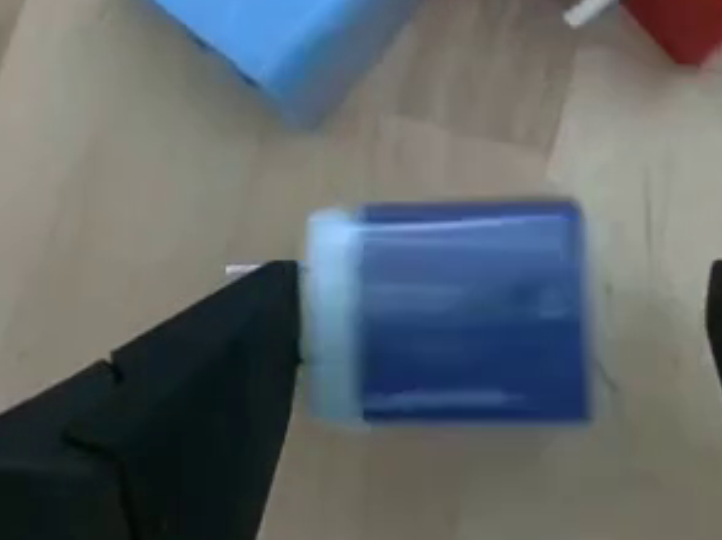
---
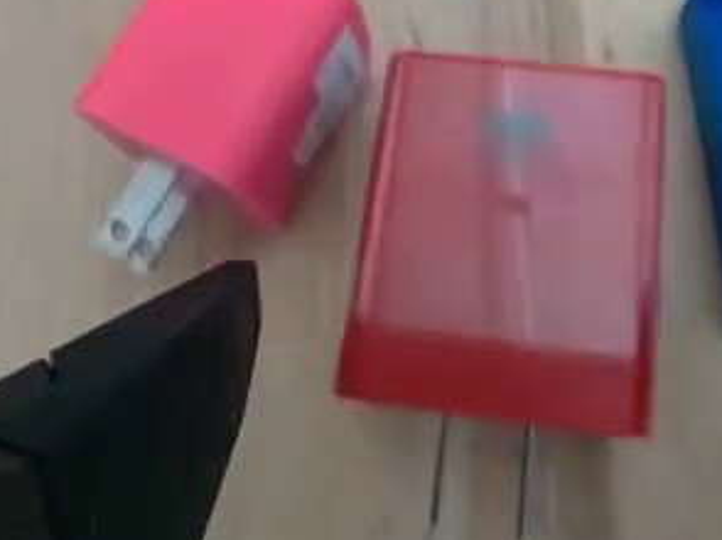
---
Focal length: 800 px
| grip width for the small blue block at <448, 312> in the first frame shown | 3.4 cm |
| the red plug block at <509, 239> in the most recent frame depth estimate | 11.5 cm |
